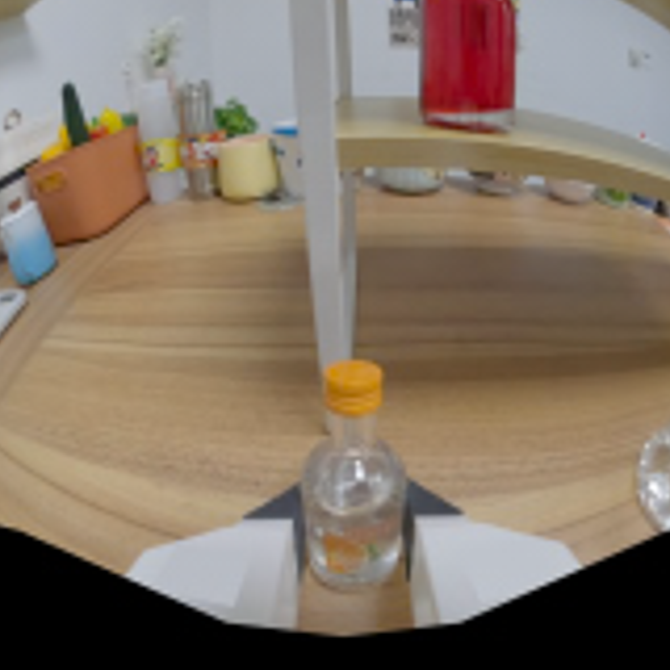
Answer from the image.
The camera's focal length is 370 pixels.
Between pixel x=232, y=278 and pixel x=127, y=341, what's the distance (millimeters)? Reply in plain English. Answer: Looks like 119 millimeters.
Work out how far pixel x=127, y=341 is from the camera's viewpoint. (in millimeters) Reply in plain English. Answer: It's about 279 millimeters away.
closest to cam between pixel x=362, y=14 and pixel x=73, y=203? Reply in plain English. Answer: Closer: pixel x=73, y=203
